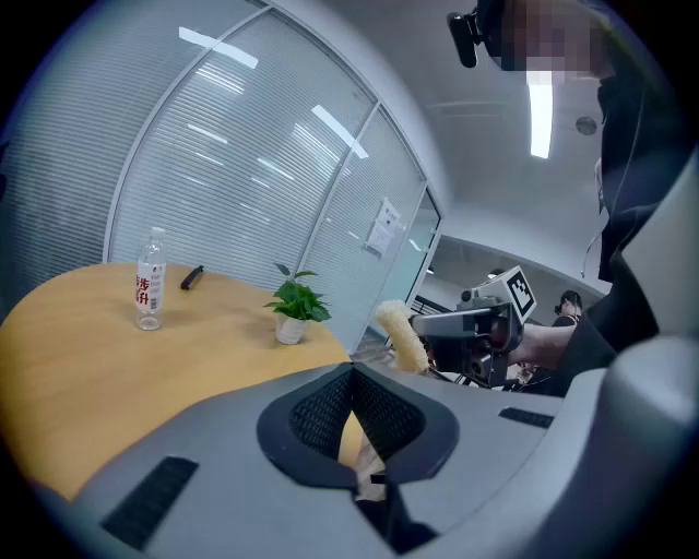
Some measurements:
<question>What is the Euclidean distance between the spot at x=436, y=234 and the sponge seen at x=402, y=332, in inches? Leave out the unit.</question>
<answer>97.1</answer>
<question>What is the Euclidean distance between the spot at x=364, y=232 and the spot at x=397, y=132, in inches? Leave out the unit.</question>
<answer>40.1</answer>
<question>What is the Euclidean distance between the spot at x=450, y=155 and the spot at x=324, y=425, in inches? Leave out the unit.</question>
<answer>114.5</answer>
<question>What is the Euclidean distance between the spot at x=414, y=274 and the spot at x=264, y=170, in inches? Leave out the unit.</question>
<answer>75.1</answer>
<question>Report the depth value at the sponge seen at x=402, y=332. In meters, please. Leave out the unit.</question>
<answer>0.152</answer>
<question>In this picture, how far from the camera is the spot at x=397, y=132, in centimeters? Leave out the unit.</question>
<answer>118.3</answer>
